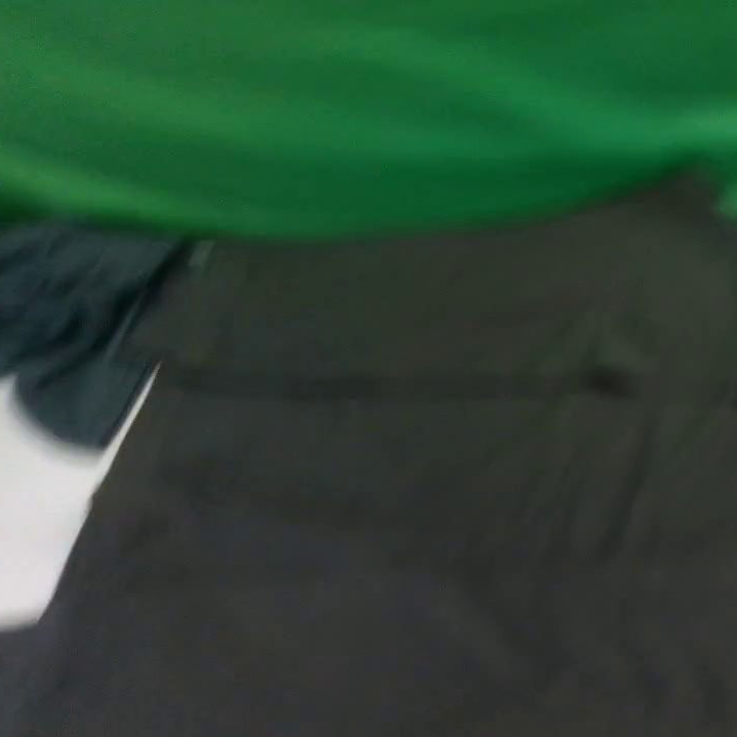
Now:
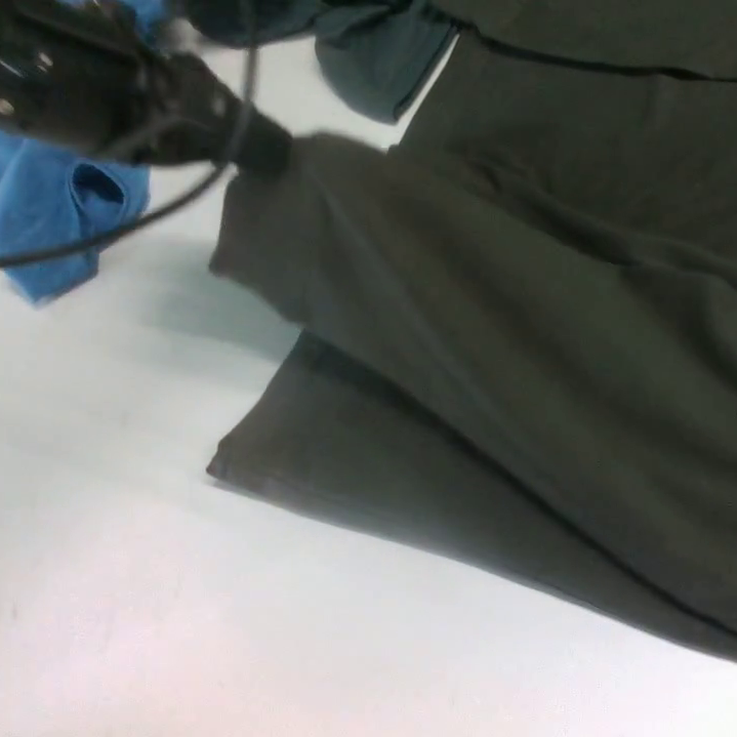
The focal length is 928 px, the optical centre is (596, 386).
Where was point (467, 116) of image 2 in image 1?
[171, 446]
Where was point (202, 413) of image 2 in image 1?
out of view
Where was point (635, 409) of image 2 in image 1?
[359, 704]
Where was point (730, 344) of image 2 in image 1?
[437, 626]
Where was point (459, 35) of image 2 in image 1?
[160, 364]
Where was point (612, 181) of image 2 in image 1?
[316, 491]
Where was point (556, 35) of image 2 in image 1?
[250, 363]
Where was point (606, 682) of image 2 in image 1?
out of view
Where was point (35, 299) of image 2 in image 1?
out of view
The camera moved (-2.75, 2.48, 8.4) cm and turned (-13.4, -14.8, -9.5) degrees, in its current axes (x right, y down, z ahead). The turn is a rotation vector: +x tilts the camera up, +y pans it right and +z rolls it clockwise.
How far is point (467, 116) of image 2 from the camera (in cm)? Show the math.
Same point in image 1: (171, 446)
Lens distortion: small
With the camera's turn undone = (171, 446) rotated by (13.4, 14.8, 9.5) degrees = (444, 183)
Shift in y = 183 - 116 = 67 px
Pixels from centre = 183 - 386 = -203 px
Depth = (focal length × move down - pixels from centre × move ahead) / shift = (928 × 2.48 - (-203) × 8.4) / 67 = (2301.44 - (-1705.2)) / 67 = 4006.64 / 67 = 59.8 cm
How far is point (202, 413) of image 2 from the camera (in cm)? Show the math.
Same point in image 1: out of view, so can't triangulate
Depth ≈ 54.9 cm
